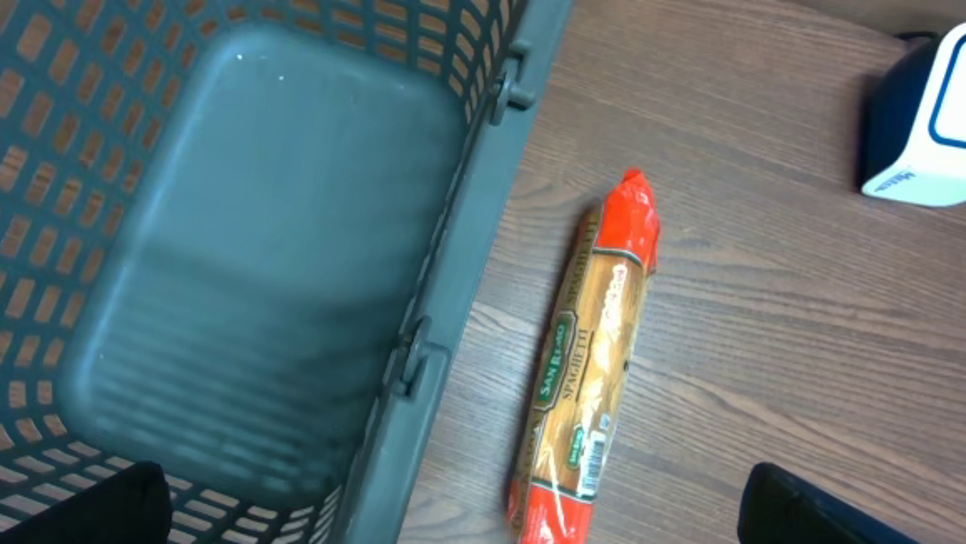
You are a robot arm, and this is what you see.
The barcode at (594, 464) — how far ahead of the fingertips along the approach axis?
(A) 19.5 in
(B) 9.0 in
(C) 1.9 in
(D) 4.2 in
(B)
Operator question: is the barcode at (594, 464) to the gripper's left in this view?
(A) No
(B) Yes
(A)
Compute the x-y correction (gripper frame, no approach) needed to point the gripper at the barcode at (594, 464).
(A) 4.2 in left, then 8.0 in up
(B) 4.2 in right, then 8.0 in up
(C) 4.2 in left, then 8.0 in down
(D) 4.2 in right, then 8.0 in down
(D)
